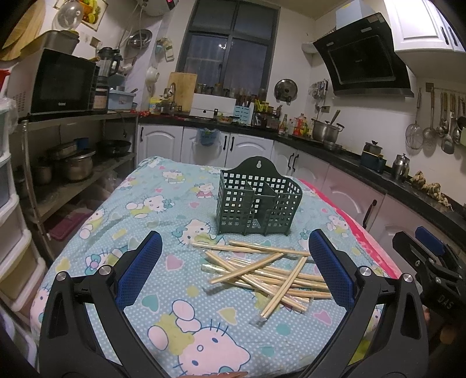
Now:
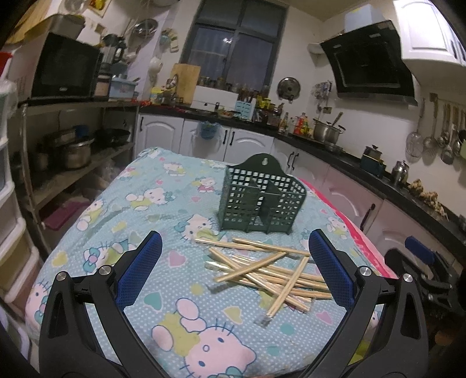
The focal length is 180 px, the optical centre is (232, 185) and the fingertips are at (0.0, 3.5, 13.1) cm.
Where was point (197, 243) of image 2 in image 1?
[194, 247]
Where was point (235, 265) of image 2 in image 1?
[231, 267]
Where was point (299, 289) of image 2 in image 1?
[296, 289]
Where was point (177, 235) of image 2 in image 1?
[175, 240]
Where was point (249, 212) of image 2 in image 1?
[245, 214]
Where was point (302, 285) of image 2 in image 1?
[299, 285]
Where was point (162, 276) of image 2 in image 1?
[160, 279]
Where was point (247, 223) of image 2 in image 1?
[245, 226]
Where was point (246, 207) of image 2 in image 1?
[242, 210]
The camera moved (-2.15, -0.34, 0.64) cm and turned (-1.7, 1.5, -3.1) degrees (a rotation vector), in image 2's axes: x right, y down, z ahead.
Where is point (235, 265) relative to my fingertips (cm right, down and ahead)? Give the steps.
Match in image 1: (231, 267)
Lens distortion: too large to triangulate
Depth ≈ 26.8 cm
Right of the camera ≈ 0.5 cm
Down from the camera ≈ 12.8 cm
Offset = (right, down, depth) - fingertips = (0.5, 12.8, 26.8) - (0.0, 3.5, 13.1) = (0.5, 9.3, 13.7) cm
Between the fingers? no
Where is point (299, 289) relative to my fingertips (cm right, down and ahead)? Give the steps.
Match in image 1: (296, 289)
Lens distortion: too large to triangulate
Depth ≈ 25.3 cm
Right of the camera ≈ 11.4 cm
Down from the camera ≈ 17.7 cm
Offset = (right, down, depth) - fingertips = (11.4, 17.7, 25.3) - (0.0, 3.5, 13.1) = (11.4, 14.2, 12.2) cm
Between the fingers? no
